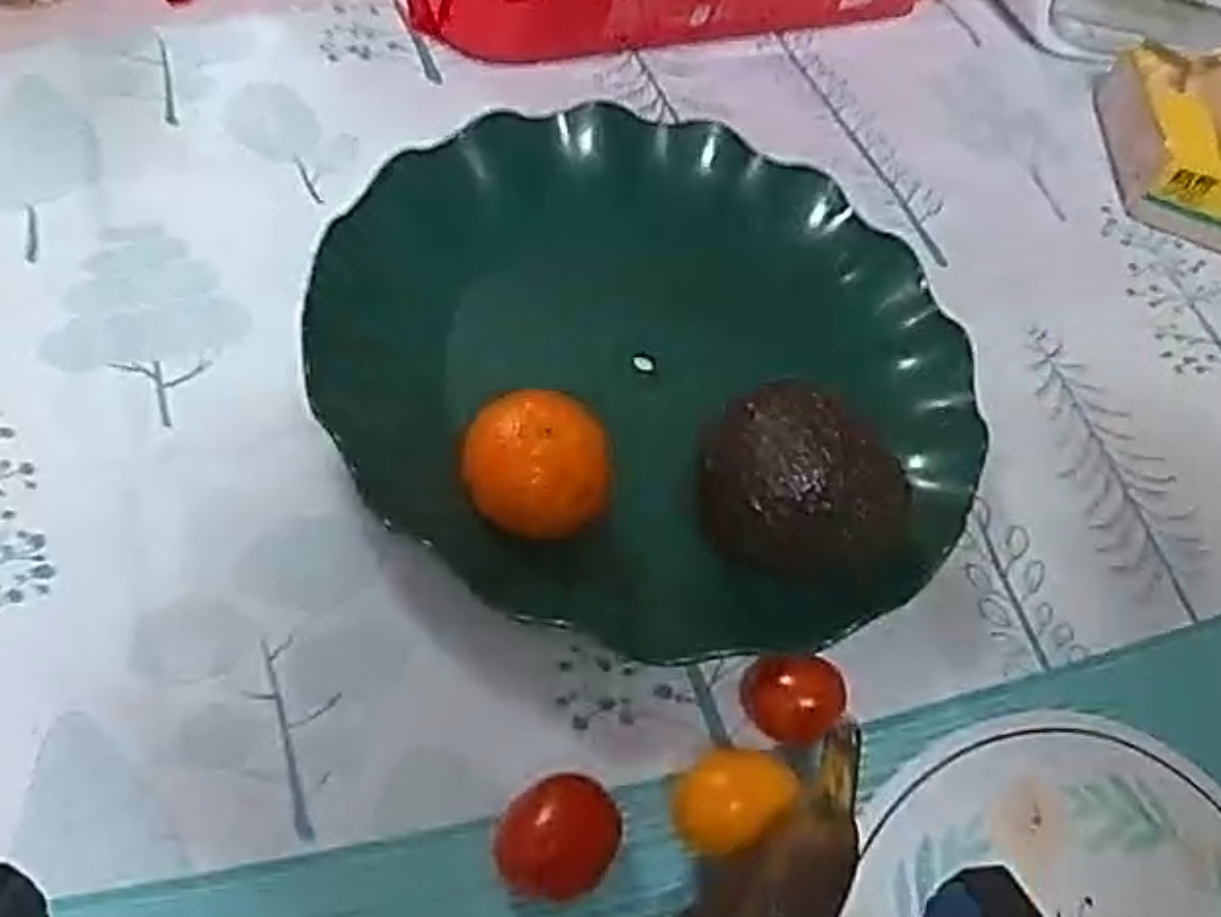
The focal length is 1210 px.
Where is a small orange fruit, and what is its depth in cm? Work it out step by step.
Pixel: (536, 454)
Opposite edges: (534, 389), (534, 539)
Apparent span = 539 − 389 = 150 px
Actual span ≈ 4.5 cm
Distance from the camera = focal length × actual span / apparent span = 1210 × 4.5 / 150 = 36.3 cm
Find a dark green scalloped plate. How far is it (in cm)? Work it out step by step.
Pixel: (613, 258)
Opposite edges: (315, 263), (972, 497)
Apparent span = √((972 − 315)² + (497 − 263)²) = 697 px
Actual span ≈ 23.7 cm
Distance from the camera = focal length × actual span / apparent span = 1210 × 23.7 / 697 = 41.1 cm
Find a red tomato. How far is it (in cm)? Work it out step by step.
Pixel: (558, 835)
Opposite edges: (537, 895), (578, 774)
Apparent span = √((578 − 537)² + (895 − 774)²) = 128 px
Actual span ≈ 3.4 cm
Distance from the camera = focal length × actual span / apparent span = 1210 × 3.4 / 128 = 32.1 cm
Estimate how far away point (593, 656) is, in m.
0.366
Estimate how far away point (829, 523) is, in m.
0.348
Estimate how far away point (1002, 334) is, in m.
0.461
